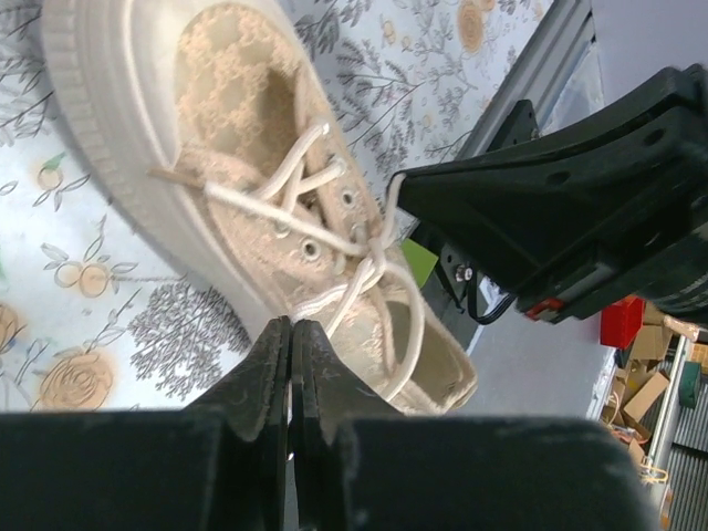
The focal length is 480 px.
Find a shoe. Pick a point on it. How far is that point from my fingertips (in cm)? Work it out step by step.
Where the fingertips would meet: pixel (297, 330), depth ≈ 14.9 cm
Shoe: pixel (196, 110), depth ≈ 16.9 cm
Forward = object depth − fingertip depth = 16.9 − 14.9 = 2.0 cm
Right of the fingertips ≈ -3.6 cm
Down from the fingertips ≈ -7.6 cm
Straight-line distance = √(forward² + right² + down²) = √(2.0² + (-3.6)² + (-7.6)²) = 8.6 cm
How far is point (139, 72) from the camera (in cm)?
14.7
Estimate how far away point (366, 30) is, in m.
0.284
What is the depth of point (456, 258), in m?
0.368
